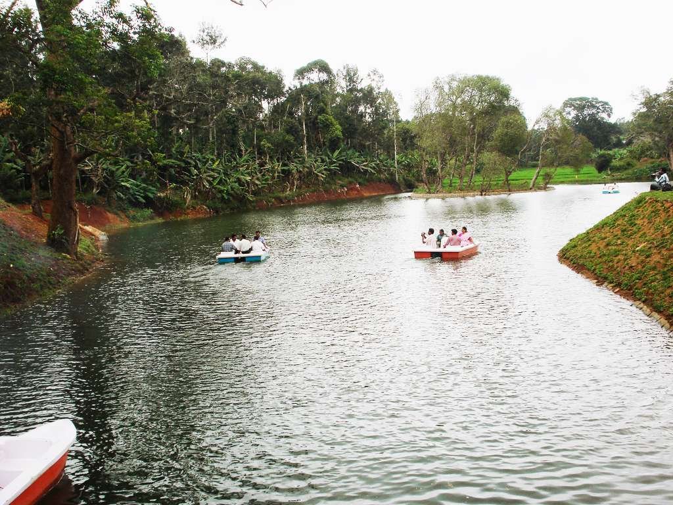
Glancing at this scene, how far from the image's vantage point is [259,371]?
12523 millimetres

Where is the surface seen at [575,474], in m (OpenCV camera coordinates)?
(3.53, 3.28, 7.86)

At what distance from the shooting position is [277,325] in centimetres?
1617

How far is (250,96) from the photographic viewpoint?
79625 millimetres

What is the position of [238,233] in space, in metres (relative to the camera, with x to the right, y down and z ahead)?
(-7.93, -1.57, 42.97)

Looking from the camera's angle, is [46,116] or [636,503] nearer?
[636,503]

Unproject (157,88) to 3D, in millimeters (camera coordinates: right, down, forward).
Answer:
(-19928, -18246, 59219)

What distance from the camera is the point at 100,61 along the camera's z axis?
84.5ft

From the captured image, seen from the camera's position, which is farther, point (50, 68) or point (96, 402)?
point (50, 68)

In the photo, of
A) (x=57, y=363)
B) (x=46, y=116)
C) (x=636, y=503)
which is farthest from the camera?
(x=46, y=116)

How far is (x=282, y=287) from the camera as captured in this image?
21.7m

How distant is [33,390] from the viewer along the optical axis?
11859mm

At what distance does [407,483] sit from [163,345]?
9047 mm

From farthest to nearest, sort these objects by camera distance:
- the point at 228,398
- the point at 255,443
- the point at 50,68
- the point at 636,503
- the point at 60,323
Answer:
the point at 50,68, the point at 60,323, the point at 228,398, the point at 255,443, the point at 636,503

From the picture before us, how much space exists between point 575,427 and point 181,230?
4222cm

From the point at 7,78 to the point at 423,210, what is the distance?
1515 inches

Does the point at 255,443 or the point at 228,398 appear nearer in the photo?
the point at 255,443

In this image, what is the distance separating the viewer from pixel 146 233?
45.5 meters

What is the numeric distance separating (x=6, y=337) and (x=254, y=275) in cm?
1090

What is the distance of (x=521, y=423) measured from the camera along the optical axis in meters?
9.39

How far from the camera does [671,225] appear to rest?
19078mm

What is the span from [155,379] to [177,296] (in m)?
8.80

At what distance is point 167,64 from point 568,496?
61.2 metres
